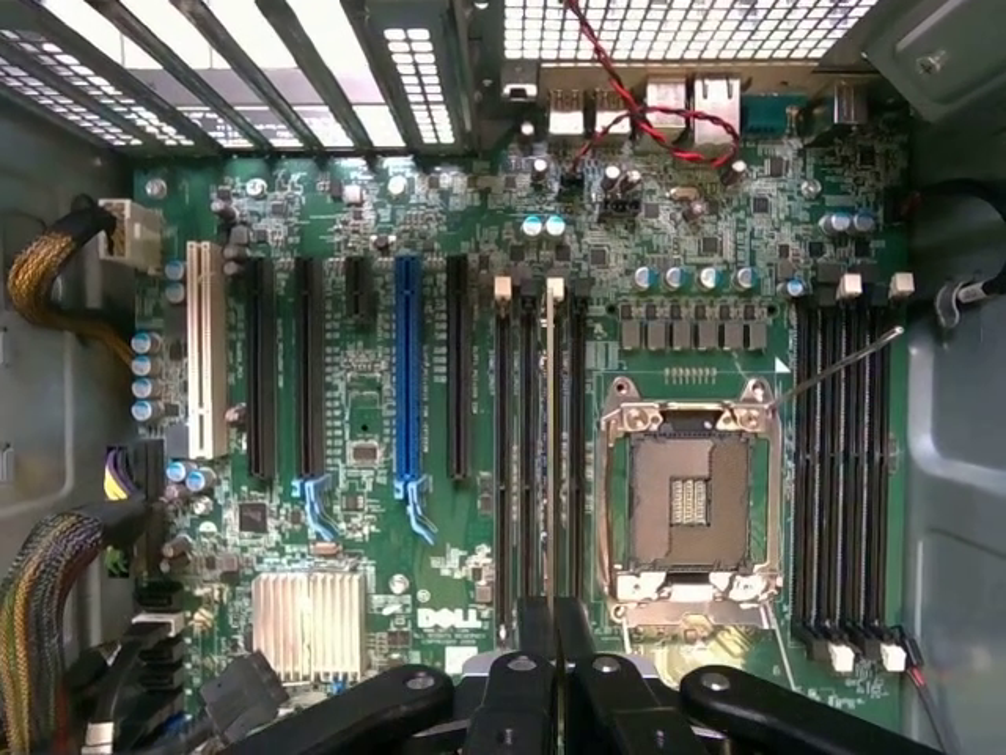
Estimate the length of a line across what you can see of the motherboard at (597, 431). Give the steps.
Physical size ~ 30.7 cm
Edge pixels: (166, 447), (903, 421)
Apparent size = sqrt((903 - 166)**2 + (447 - 421)**2) = 737 px
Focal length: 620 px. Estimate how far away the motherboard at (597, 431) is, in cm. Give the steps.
Depth = focal length * physical size / apparent size = 620 * 30.7 / 737 = 25.8 cm
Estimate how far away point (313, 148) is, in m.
0.248
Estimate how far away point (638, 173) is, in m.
0.243
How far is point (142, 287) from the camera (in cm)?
25.6
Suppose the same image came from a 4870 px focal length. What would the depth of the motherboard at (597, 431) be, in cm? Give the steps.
Depth = focal length * physical size / apparent size = 4870 * 30.7 / 737 = 202.9 cm
